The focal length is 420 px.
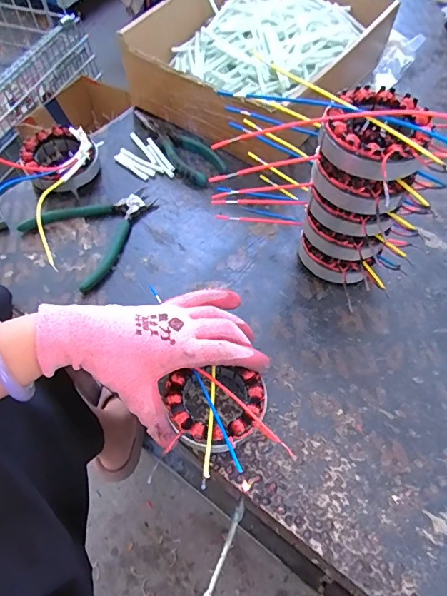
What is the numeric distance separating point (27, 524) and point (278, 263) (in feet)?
1.14

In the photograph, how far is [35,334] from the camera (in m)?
0.30

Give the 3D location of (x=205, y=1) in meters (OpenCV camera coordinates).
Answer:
(-0.024, -0.401, 0.616)

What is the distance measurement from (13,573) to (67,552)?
0.142 feet

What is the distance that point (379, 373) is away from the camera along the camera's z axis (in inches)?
15.49

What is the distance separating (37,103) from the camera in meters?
1.15

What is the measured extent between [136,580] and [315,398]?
641 millimetres

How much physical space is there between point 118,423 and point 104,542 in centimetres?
30.4

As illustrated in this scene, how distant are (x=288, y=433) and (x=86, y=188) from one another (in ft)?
1.23

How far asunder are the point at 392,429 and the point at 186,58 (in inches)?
21.51

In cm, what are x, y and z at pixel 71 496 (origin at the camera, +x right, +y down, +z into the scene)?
(-17.6, 23.0, 46.5)

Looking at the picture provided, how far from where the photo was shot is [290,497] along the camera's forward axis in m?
0.33

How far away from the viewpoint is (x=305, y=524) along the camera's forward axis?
31.7 centimetres

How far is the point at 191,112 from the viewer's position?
553 mm

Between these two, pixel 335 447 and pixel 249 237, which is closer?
pixel 335 447

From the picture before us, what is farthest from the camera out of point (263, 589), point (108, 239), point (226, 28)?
point (263, 589)

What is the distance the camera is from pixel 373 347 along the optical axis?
410 millimetres

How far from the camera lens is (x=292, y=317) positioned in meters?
0.43

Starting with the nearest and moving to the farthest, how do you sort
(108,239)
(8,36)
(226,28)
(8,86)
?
(108,239), (226,28), (8,86), (8,36)

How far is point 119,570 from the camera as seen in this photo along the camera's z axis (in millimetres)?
767

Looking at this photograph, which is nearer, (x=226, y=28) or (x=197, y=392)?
(x=197, y=392)

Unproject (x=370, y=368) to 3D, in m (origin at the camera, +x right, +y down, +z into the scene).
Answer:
(0.142, 0.069, 0.396)
